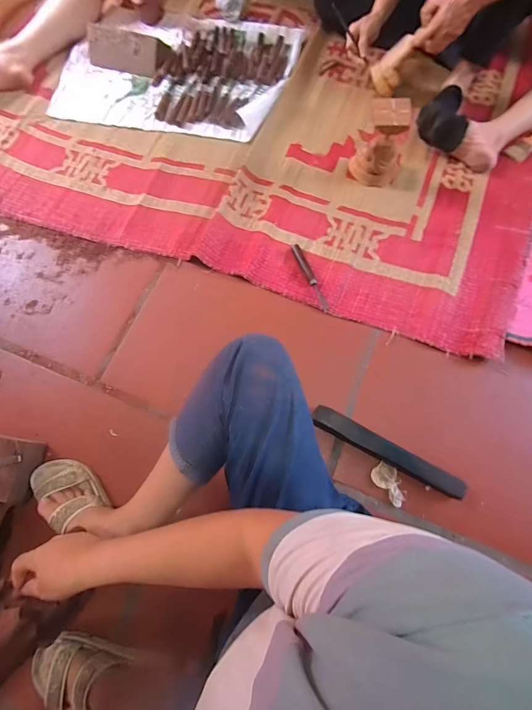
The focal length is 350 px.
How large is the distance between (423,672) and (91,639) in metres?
0.643

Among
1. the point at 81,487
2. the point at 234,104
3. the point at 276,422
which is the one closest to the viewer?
the point at 276,422

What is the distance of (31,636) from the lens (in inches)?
16.84

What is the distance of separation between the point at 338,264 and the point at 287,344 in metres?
0.228

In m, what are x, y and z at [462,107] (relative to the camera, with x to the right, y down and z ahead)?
(0.540, -0.681, 0.962)

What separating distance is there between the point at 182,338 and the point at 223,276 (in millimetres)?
172

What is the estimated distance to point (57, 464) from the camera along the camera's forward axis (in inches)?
25.48

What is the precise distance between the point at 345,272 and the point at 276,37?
0.804 meters

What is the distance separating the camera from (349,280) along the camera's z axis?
0.805m

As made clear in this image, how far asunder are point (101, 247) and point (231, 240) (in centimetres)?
30.8

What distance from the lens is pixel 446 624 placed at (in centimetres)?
15.3

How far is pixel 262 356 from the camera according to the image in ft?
1.617

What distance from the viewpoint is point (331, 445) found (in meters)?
0.689

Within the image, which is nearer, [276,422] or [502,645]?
[502,645]

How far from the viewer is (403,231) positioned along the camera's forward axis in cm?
84.2

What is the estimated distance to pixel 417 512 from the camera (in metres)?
0.650

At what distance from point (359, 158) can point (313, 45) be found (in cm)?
46.7

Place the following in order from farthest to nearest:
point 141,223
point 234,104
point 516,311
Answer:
1. point 234,104
2. point 141,223
3. point 516,311

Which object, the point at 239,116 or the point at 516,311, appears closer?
the point at 516,311

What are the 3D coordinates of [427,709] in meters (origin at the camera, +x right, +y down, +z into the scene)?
(0.066, 0.144, 0.143)

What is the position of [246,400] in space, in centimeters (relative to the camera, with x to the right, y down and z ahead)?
(-2.7, 6.3, 48.2)

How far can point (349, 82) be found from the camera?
0.999 meters
